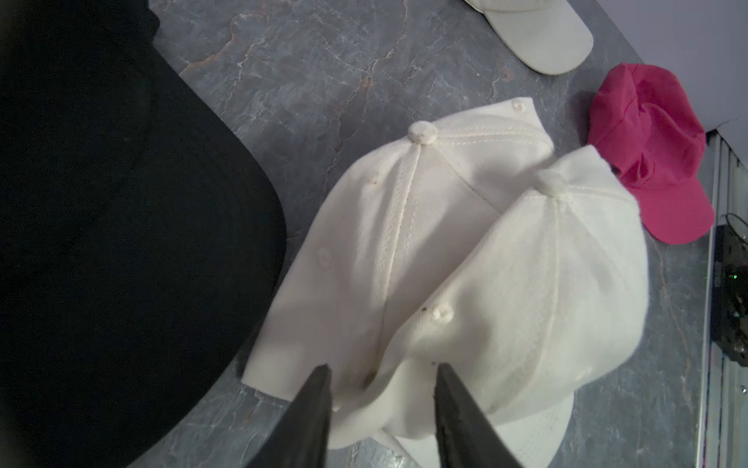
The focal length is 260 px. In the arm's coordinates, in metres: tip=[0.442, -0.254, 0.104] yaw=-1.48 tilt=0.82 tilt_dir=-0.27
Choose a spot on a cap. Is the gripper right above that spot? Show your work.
Cap: pixel (471, 259)
Going straight down, the gripper lands at: (331, 349)
Error right in the picture ≈ 0.027 m
Error up in the picture ≈ 0.039 m
Picture right, in the arm's axes = (cos(yaw), sin(yaw)) = (cos(-1.48), sin(-1.48)) = (0.091, -0.996)
Picture up, in the arm's axes = (-sin(yaw), cos(yaw)) = (0.996, 0.091)
Move = error right * picture right + error up * picture up = 0.027 * (0.091, -0.996) + 0.039 * (0.996, 0.091) = (0.041, -0.023) m
Target = tip + move = (0.442, -0.254) + (0.041, -0.023) = (0.483, -0.277) m
Distance to move = sqrt(0.041^2 + (-0.023)^2) = 0.047 m
Lined up (within 0.02 m)? 0.047 >= 0.02, so no
